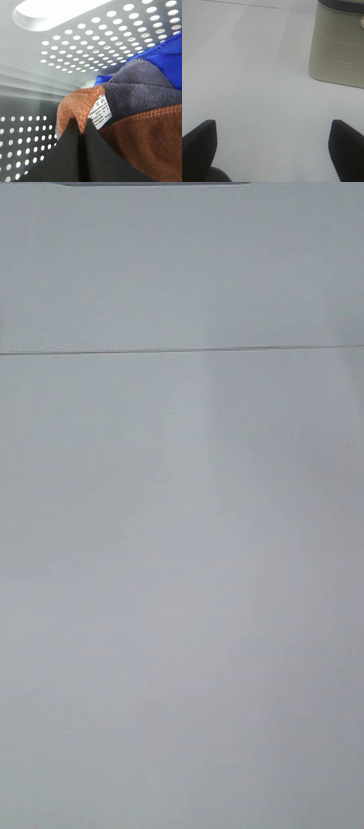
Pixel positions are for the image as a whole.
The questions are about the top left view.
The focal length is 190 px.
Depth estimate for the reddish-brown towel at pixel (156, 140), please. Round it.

roughly 0.13 m

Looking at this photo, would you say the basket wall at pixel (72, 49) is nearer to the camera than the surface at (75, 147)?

no

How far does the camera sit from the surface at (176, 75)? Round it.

roughly 0.15 m

